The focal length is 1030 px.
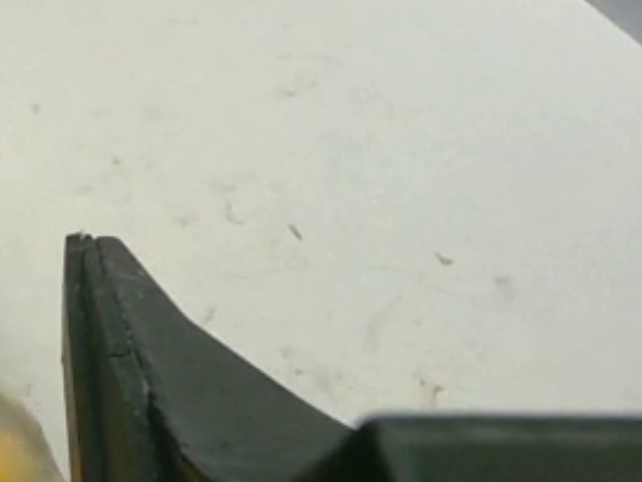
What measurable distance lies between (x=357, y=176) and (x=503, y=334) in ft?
0.447

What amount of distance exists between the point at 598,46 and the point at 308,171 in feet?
0.929

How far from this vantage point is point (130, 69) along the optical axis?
72.9 cm

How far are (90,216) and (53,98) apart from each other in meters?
0.107

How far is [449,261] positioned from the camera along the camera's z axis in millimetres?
687

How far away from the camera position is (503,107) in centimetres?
78.8

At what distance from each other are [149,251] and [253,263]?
0.211 ft

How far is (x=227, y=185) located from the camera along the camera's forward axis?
68.3 centimetres

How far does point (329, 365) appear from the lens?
619 millimetres

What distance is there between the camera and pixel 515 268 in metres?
0.697

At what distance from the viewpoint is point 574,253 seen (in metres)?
0.716

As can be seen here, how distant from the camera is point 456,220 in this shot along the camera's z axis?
0.710 metres

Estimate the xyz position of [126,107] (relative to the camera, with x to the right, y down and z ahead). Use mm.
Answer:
(-133, -92, 703)

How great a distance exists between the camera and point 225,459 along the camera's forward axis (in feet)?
0.230

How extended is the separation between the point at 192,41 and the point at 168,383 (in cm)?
69.3

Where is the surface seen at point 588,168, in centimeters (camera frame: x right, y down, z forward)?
(17.5, -5.2, 76.7)

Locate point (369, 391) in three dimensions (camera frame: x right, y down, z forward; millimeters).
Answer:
(23, 83, 614)
